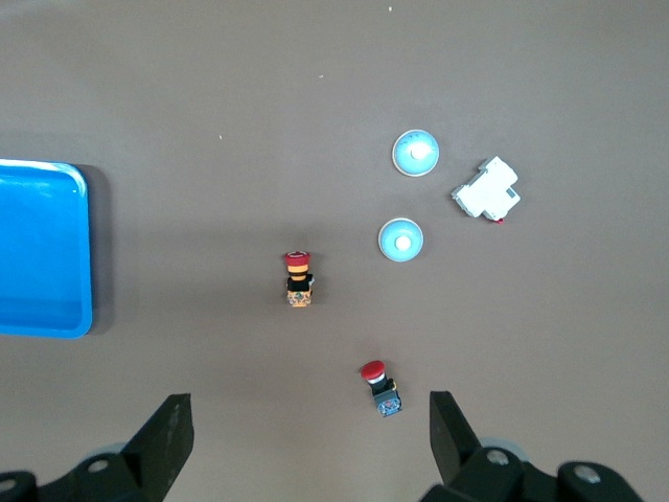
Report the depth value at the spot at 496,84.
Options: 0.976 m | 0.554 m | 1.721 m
0.554 m
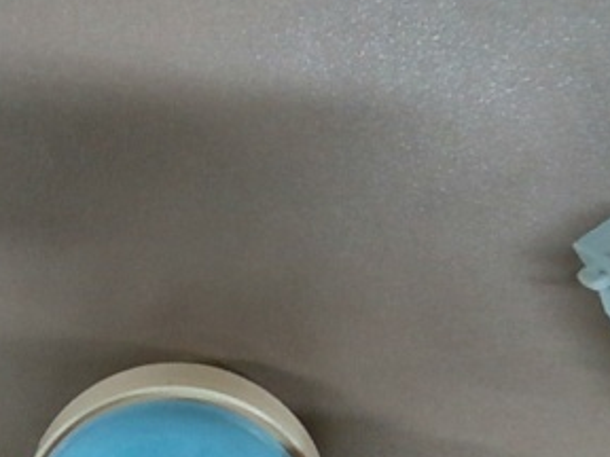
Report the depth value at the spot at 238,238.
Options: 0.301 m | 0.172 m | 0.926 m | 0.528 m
0.172 m
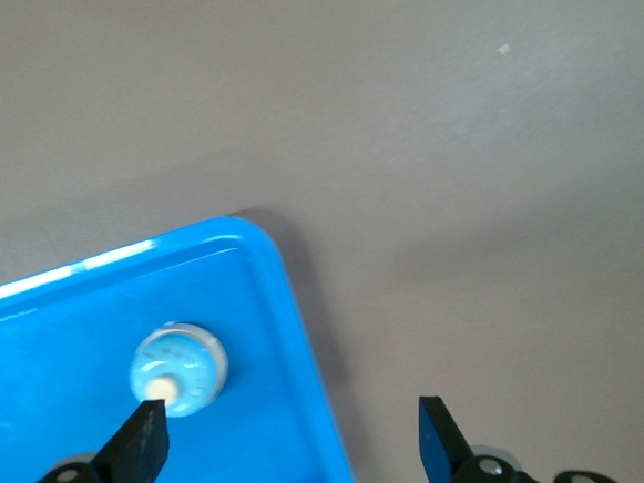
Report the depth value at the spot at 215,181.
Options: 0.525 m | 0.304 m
0.304 m
